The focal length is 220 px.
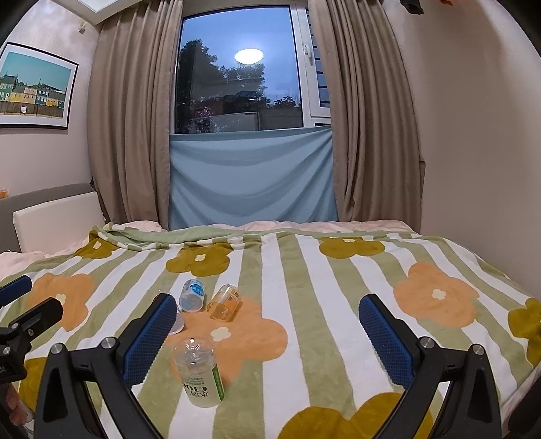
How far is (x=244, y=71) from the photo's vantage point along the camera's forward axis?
1.278 m

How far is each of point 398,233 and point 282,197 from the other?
77.7 centimetres

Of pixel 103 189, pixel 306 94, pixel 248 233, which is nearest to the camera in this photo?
pixel 248 233

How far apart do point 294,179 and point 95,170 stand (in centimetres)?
131.2

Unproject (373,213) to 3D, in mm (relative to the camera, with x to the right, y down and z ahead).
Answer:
(653, -48, 1281)

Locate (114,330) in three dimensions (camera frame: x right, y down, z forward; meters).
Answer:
(-0.378, 0.260, 0.373)

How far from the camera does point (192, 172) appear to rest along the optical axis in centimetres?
129.4

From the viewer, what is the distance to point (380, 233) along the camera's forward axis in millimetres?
828

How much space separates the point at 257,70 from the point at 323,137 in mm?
677

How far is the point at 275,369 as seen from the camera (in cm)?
30.9

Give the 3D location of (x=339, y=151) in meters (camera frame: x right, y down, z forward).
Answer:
(0.418, -0.417, 1.225)

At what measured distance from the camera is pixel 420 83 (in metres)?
0.960

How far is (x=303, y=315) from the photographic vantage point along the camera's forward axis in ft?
1.503

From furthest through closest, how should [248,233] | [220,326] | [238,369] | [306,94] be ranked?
[306,94], [248,233], [220,326], [238,369]

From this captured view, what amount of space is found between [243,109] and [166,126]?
0.524 meters

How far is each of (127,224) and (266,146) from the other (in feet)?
3.037

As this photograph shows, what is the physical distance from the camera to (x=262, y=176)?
1353mm

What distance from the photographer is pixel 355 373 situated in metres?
0.278

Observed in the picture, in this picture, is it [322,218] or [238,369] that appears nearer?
[238,369]

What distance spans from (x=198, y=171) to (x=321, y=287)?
1.068 m

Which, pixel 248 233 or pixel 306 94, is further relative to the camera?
pixel 306 94

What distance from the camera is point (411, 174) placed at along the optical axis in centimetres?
119.8

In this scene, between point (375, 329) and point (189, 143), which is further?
point (189, 143)
